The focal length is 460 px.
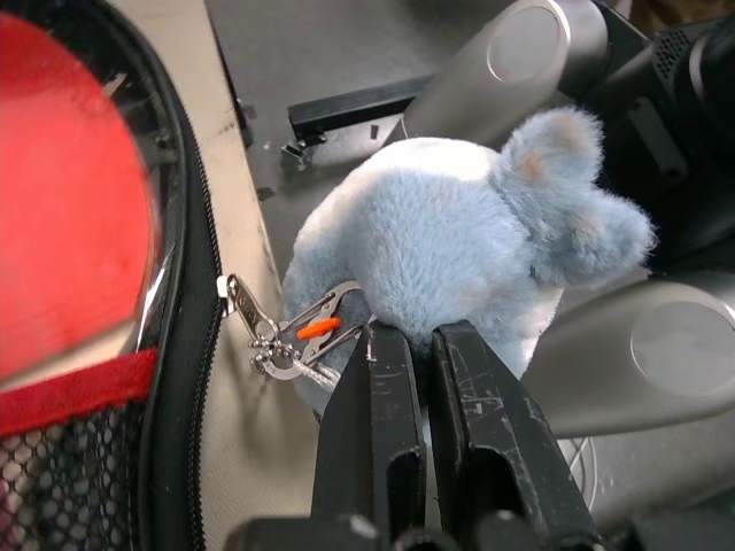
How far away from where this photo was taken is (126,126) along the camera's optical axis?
0.15 meters

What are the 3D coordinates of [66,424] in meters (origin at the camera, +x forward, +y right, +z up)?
(0.113, -0.077, -0.036)

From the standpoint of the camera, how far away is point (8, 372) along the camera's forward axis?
0.413 feet

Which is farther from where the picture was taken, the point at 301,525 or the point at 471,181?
the point at 471,181

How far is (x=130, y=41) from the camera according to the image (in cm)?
15.4

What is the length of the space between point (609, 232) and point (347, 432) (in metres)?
0.06

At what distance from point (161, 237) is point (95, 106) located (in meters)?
0.06

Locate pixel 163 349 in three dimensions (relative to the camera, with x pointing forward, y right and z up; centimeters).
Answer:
(12.0, -5.5, -1.8)

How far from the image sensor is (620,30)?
0.30m

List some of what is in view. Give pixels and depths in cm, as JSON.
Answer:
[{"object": "fluffy pale blue charm", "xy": [448, 229], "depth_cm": 9.3}, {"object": "metal clasp", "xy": [277, 342], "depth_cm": 11.2}]

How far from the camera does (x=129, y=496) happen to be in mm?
110

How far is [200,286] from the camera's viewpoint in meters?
0.13

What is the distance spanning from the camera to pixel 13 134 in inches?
5.95

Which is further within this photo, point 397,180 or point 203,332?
point 203,332

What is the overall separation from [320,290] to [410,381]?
0.04 meters

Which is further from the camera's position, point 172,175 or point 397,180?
point 172,175

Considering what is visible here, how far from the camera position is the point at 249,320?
0.445 ft

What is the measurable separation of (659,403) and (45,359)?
309 mm
